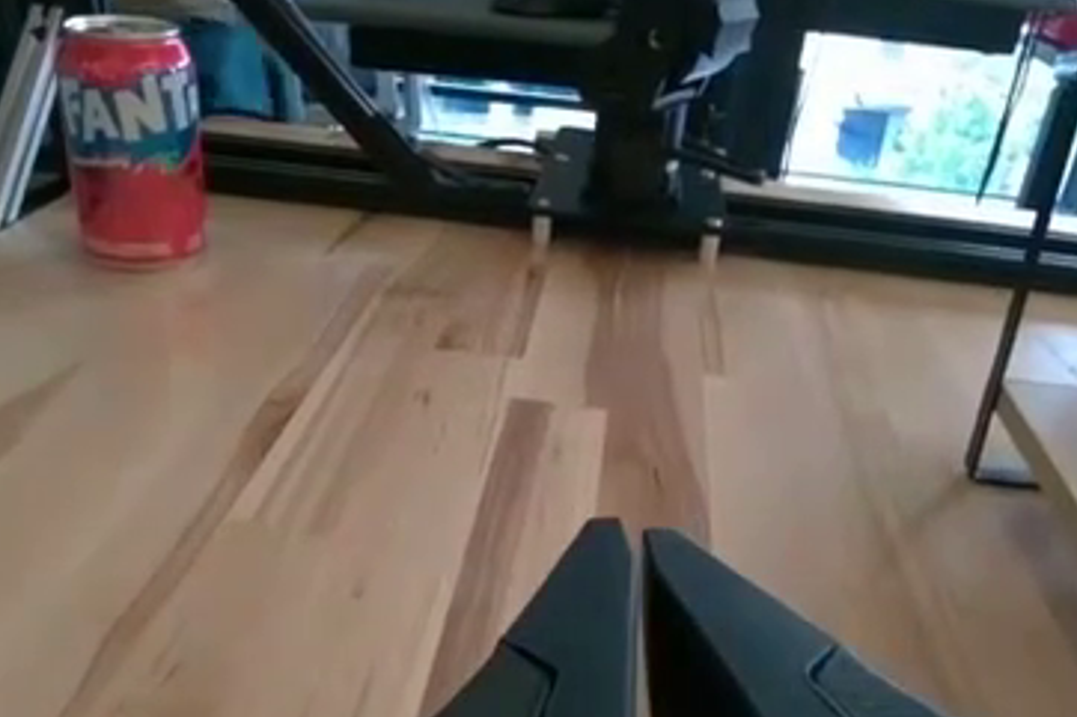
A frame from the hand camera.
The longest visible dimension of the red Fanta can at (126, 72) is 125 mm.
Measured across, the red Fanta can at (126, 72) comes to 61 mm.
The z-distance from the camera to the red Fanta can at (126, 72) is 468 mm.
